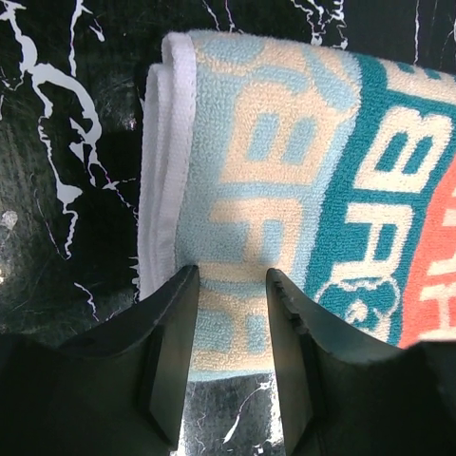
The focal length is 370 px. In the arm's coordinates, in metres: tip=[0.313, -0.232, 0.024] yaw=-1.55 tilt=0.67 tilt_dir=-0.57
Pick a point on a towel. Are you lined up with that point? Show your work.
Towel: pixel (371, 178)
Spot straight below the gripper: (230, 279)
Gap right in the image ≈ 0.060 m
Gap up in the image ≈ 0.039 m
Image right, in the arm's axes = (cos(yaw), sin(yaw)) = (cos(-1.55), sin(-1.55)) = (0.021, -1.000)
Image up, in the arm's axes = (-sin(yaw), cos(yaw)) = (1.000, 0.021)
Move = gap right * image right + gap up * image up = 0.060 * (0.021, -1.000) + 0.039 * (1.000, 0.021) = (0.040, -0.059) m
Target = tip + move = (0.313, -0.232) + (0.040, -0.059) = (0.353, -0.291) m
Length of the move = sqrt(0.040^2 + (-0.059)^2) = 0.071 m
Lined up (within 0.02 m)? 0.071 >= 0.02, so no
